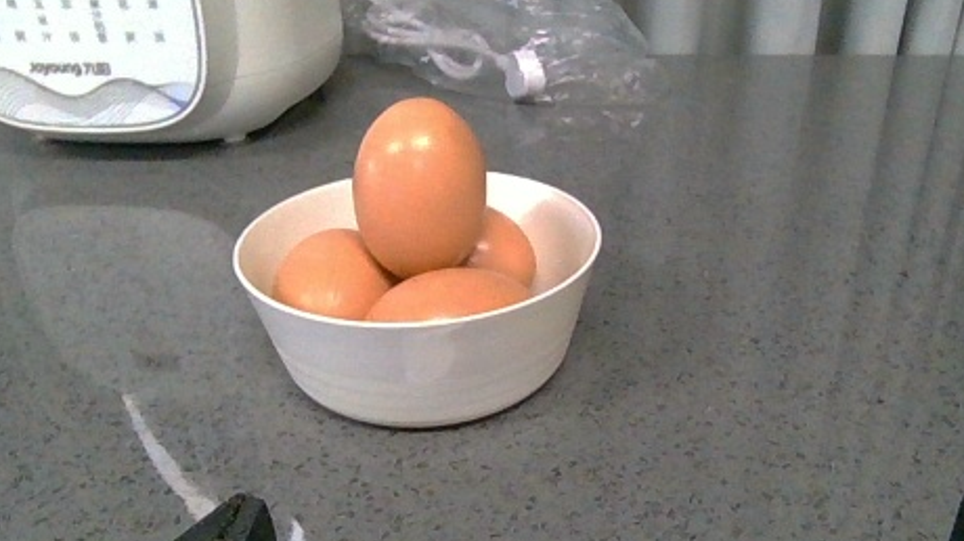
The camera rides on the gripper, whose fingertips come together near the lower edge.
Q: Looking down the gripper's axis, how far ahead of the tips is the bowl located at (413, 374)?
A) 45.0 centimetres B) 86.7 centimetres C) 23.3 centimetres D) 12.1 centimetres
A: D
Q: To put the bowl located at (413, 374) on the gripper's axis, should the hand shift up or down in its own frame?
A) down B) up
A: A
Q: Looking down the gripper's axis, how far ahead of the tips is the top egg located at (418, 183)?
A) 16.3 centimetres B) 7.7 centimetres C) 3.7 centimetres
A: A
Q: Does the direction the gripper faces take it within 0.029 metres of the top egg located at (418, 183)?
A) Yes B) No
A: B
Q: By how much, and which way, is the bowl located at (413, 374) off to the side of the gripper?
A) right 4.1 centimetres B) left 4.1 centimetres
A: B
